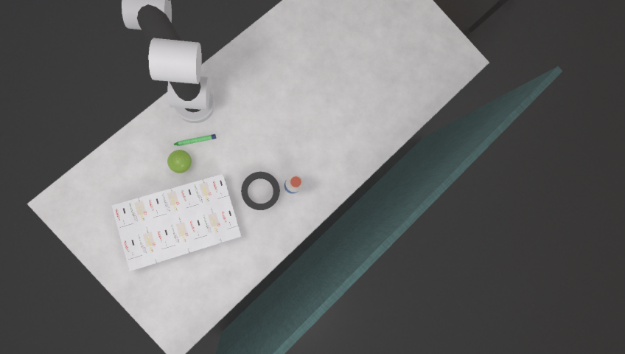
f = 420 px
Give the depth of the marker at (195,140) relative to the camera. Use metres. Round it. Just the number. 1.2
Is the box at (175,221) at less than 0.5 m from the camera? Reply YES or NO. NO
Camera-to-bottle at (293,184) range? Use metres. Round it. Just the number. 1.2
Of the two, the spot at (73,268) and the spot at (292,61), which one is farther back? spot at (73,268)
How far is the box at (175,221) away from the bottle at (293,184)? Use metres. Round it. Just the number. 0.3
